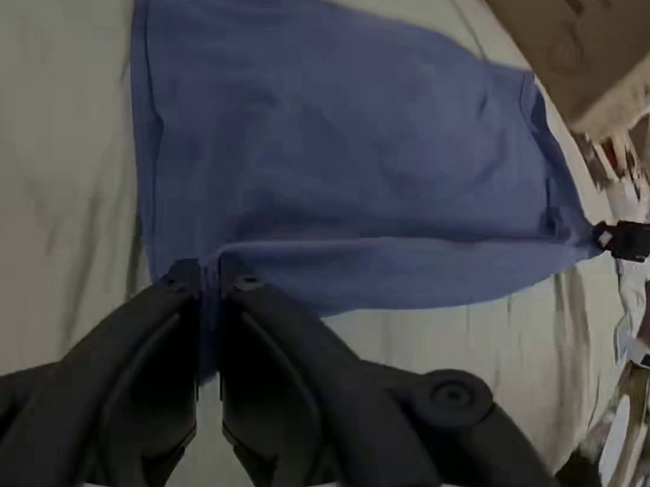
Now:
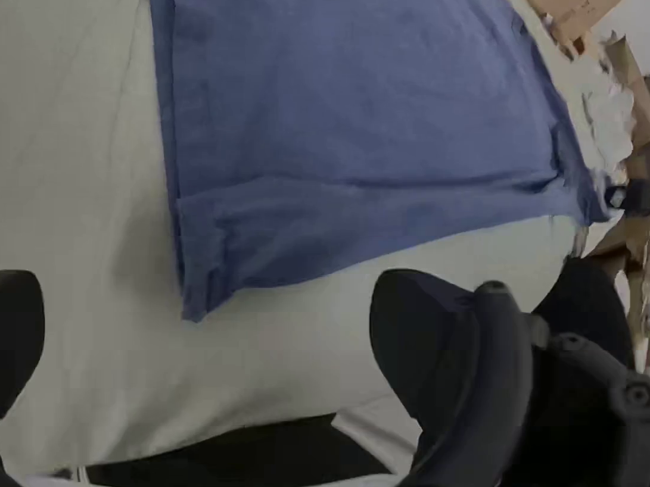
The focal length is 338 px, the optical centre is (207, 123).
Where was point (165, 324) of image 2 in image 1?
out of view
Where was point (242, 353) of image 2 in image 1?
out of view
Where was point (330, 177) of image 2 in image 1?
moved
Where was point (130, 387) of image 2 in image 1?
out of view
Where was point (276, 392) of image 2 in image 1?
out of view
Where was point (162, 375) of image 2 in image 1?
out of view
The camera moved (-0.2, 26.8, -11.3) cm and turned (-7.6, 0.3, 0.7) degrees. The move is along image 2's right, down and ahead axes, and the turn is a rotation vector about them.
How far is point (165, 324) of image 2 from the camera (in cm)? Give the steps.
In image 1: out of view, so can't triangulate
Depth ~ 14.5 cm
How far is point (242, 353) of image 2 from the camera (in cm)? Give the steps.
In image 1: out of view, so can't triangulate
Depth ~ 14.6 cm
